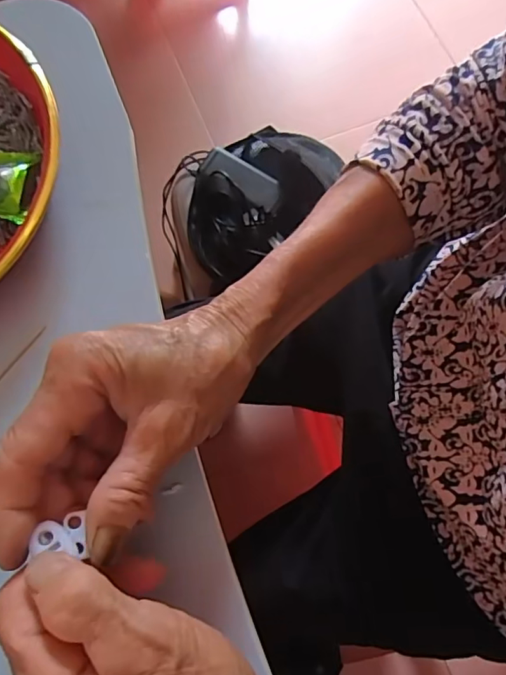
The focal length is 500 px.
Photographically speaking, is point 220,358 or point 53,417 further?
point 220,358

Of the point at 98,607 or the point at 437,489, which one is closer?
the point at 98,607

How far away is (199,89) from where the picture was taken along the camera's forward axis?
1.435 meters

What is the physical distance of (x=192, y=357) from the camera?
205 mm

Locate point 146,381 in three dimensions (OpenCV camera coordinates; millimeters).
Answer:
(-42, 18, 199)

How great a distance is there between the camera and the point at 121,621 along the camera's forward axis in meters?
0.160

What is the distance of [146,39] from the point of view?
1451 millimetres

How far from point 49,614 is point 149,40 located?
1609 mm

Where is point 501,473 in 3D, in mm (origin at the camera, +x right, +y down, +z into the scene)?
(144, 79, 290)

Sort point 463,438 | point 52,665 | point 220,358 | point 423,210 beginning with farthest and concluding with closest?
1. point 463,438
2. point 423,210
3. point 220,358
4. point 52,665

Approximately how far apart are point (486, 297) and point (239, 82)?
55.01 inches

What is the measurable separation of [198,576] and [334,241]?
0.582 feet

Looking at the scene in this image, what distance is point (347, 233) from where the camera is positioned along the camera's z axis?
266mm

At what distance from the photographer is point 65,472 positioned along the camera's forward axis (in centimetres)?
20.9

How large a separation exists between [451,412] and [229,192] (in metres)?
0.413

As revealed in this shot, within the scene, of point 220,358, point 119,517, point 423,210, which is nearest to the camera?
point 119,517

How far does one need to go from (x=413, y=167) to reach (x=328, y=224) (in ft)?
0.206

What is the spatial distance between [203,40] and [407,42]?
686 mm

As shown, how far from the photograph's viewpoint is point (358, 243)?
274 millimetres

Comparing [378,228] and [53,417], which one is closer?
[53,417]

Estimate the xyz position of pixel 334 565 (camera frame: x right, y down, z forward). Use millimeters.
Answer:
(78, 217, 469)

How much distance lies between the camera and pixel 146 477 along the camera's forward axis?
19.3 centimetres

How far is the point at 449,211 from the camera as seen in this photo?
30.1 cm
